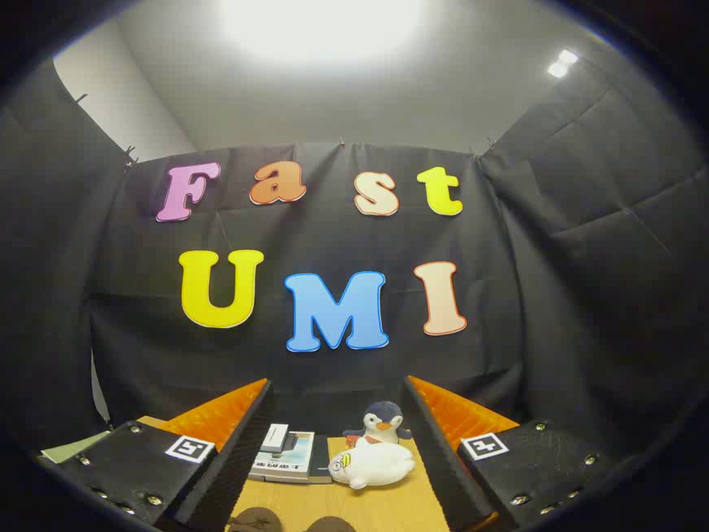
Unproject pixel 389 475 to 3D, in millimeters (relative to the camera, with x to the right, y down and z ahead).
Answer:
(79, 472, 368)

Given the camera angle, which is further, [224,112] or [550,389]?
[224,112]

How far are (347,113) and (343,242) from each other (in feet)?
6.270

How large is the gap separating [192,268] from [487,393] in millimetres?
1237

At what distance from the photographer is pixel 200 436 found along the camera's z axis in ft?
0.232

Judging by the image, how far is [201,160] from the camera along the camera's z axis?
100.7cm

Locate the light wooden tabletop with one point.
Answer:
(397, 519)

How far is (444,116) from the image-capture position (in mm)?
2069

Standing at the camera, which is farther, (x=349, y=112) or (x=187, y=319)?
(x=349, y=112)

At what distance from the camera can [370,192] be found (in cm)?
104.3

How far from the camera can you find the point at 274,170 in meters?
1.044

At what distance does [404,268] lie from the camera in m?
0.961

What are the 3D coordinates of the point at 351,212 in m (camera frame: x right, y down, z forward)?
(-0.011, -0.236, 1.011)

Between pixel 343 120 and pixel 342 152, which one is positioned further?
pixel 343 120

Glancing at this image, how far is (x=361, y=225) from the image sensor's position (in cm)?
100.0

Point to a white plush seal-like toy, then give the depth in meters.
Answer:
(375, 466), 0.390 meters

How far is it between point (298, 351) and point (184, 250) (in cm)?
61.0

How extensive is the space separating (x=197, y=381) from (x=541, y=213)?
4.571 feet

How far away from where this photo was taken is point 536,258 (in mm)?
829
